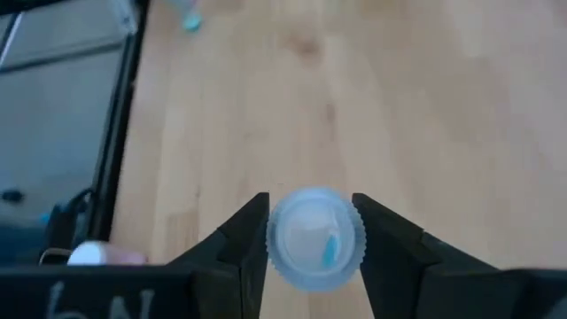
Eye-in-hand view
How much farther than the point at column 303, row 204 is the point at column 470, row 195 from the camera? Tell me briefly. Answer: Looks like 14.5 centimeters.
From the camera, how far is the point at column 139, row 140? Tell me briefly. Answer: Depth: 32.2 centimeters.
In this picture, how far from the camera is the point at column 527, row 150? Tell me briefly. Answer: Depth: 24.3 centimeters.
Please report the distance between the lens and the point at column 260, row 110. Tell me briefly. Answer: About 30.8 centimeters from the camera.
